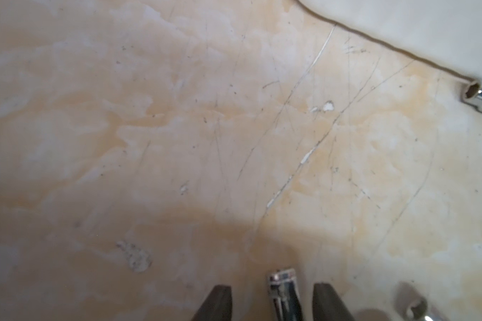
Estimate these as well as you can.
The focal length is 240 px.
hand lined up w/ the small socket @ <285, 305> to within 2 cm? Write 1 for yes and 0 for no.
1
